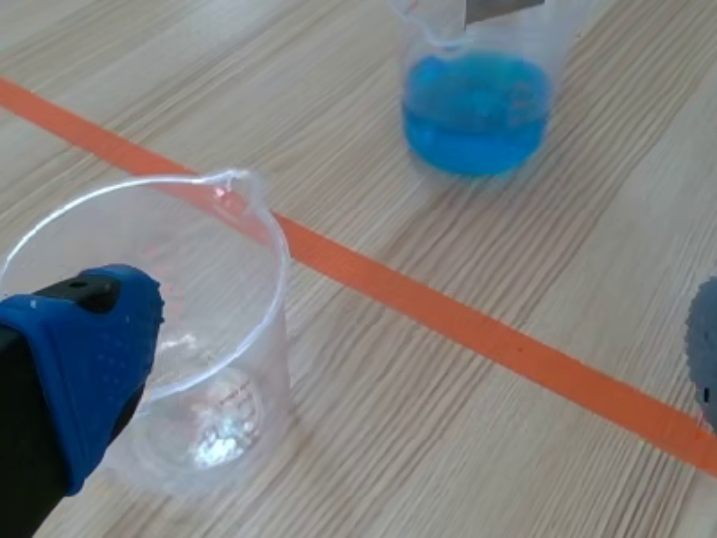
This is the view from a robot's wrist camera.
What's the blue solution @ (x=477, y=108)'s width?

roughly 7.2 centimetres

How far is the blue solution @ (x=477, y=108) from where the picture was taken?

About 33.7 centimetres from the camera.

